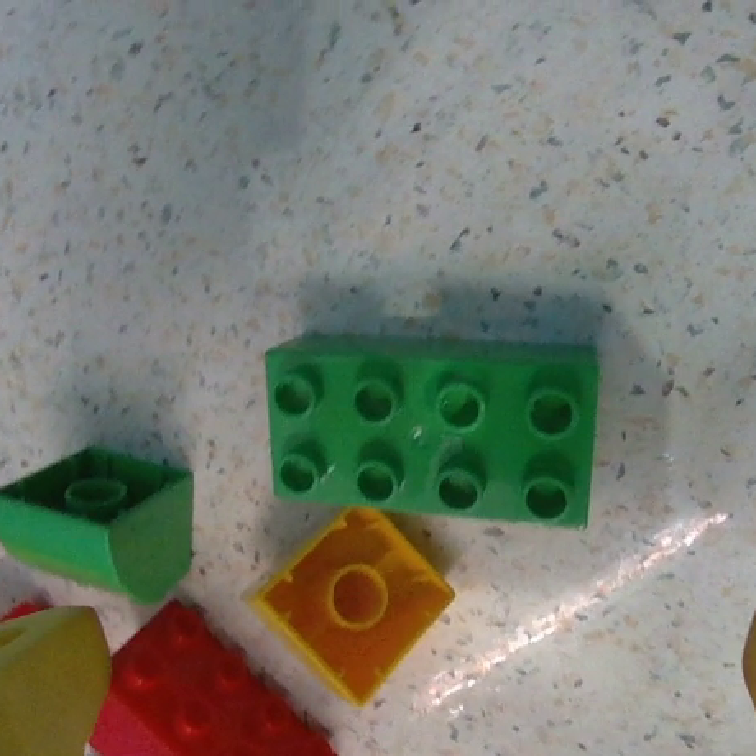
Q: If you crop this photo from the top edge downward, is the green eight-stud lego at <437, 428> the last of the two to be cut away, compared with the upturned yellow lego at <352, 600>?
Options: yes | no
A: no
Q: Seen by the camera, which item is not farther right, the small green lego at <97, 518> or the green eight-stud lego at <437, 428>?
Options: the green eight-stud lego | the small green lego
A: the small green lego
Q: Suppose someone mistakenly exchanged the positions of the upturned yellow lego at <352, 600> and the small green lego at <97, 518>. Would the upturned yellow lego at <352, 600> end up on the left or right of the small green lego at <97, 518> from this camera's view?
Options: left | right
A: left
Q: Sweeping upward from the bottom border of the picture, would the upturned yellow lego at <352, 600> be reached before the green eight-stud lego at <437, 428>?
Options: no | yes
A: yes
